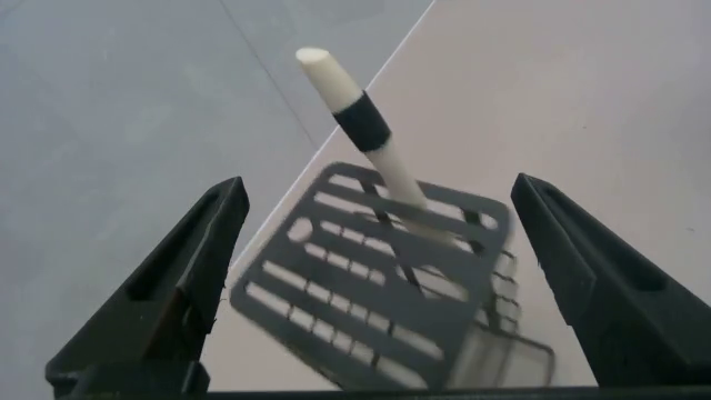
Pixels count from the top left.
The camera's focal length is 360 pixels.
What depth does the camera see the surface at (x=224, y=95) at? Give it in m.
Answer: 0.532 meters.
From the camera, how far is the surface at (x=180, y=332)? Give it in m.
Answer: 0.083 meters.
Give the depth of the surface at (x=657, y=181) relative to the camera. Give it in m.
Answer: 0.378 meters.
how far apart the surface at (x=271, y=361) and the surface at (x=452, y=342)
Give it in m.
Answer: 0.315 meters.
